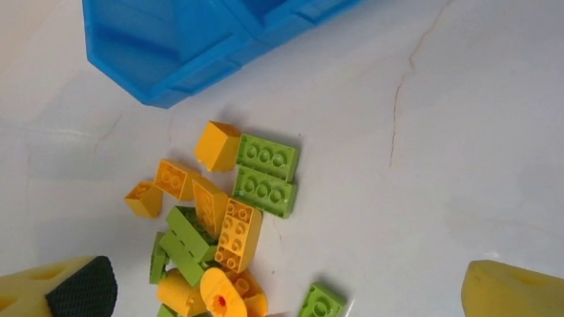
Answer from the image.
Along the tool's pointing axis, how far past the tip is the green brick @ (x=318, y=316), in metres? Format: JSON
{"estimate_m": 0.140}
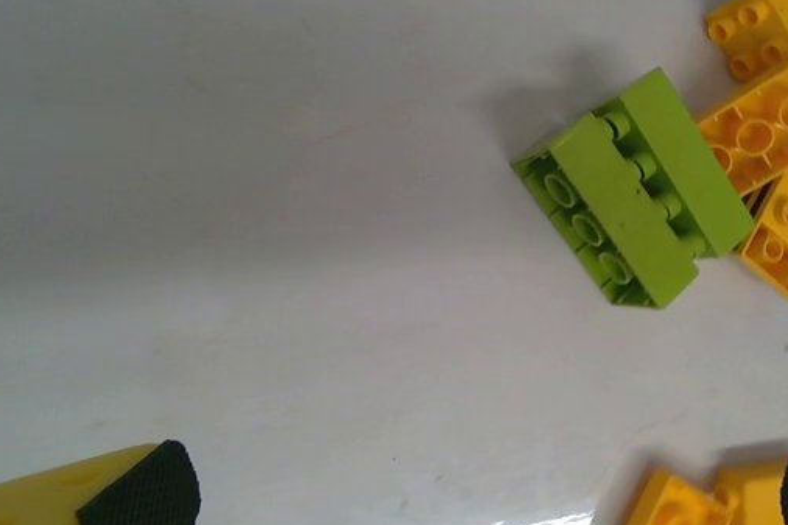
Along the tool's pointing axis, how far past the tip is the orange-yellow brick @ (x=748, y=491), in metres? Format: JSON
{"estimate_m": 0.090}
